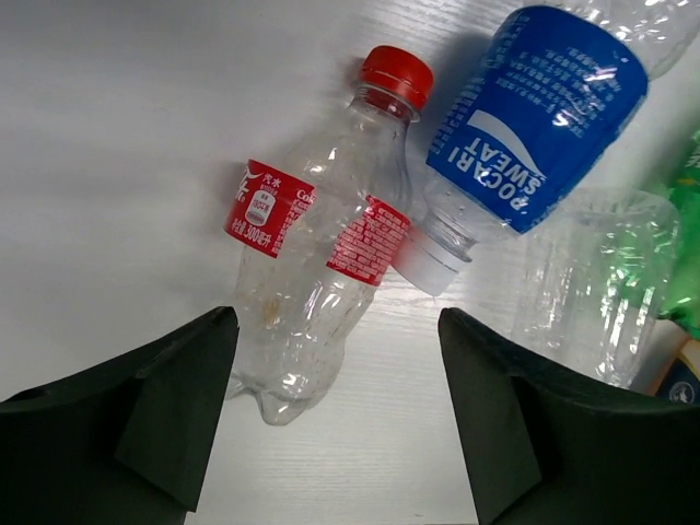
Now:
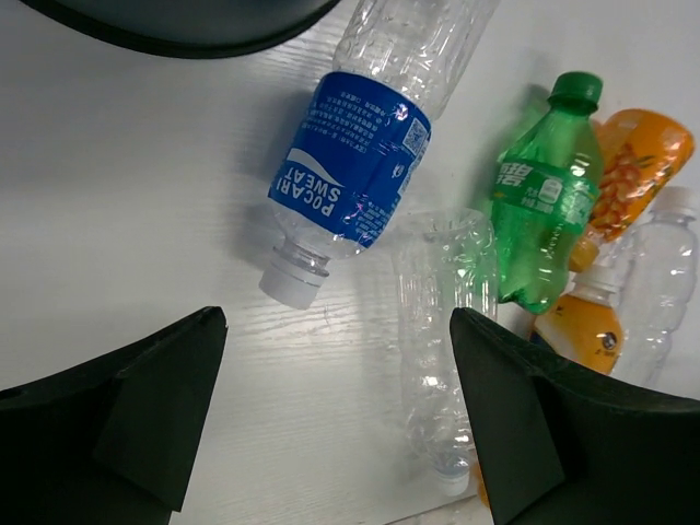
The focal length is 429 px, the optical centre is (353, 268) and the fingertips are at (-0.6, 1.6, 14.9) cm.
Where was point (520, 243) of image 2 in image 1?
[692, 246]
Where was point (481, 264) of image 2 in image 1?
[652, 264]
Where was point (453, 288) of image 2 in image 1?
[603, 288]
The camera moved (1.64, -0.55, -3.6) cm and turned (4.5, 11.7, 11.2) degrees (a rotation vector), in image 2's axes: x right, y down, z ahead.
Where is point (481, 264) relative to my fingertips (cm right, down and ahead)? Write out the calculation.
In image 1: (652, 264)
Lens distortion: small
Corrected for the turn = (652, 264) rotated by (-4.5, -11.7, -11.2) degrees = (534, 252)
Disparity in x = 534 - 481 = 53 px
Pixels from centre = 534 - 353 = 181 px
Depth = (focal length * move right - pixels from centre * move ahead) / disparity = (429 * 1.64 - 181 * (-3.6)) / 53 = (703.56 - (-651.6)) / 53 = 1355.16 / 53 = 25.6 cm
Right of the camera = (x - centre x) * depth / focal length = (481 - 353) * 25.6 / 429 = 7.6 cm
Down from the camera = (y - centre y) * depth / focal length = (264 - 268) * 25.6 / 429 = -0.2 cm
From the fingertips = (right, down, depth) - fingertips = (7.6, -0.2, 25.6) - (-0.6, 1.6, 14.9) = (8.2, -1.8, 10.7) cm
Between the fingers? no
